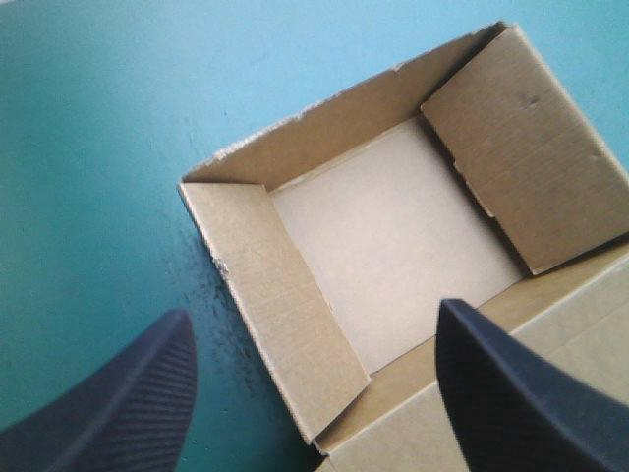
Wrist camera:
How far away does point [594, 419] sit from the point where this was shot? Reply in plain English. Depth: 6.8 cm.
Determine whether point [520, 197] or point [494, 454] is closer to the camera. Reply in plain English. Point [494, 454] is nearer the lens.
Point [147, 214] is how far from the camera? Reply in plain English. Looks like 42.5 cm.
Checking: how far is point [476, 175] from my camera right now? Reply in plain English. Point [476, 175] sits about 41.1 cm away.
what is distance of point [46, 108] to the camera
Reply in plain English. Roughly 43.7 cm from the viewpoint.
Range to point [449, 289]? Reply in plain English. It's about 40.6 cm away.
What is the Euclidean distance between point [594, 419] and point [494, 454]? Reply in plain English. Just about 2.5 cm.
